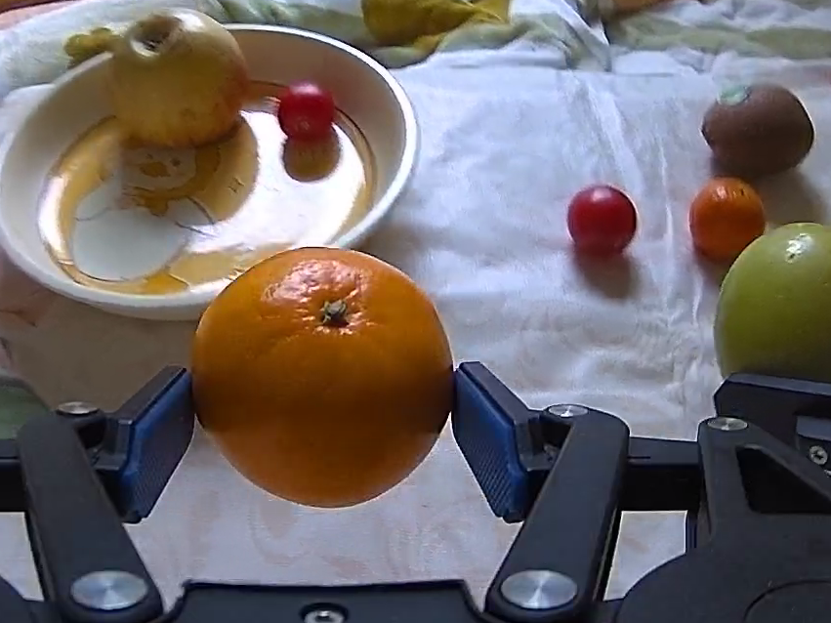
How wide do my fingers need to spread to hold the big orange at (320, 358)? 5.0 cm
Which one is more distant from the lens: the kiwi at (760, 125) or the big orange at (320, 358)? the kiwi
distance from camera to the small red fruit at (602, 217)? 29.2 cm
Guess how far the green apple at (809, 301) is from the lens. 15.5 cm
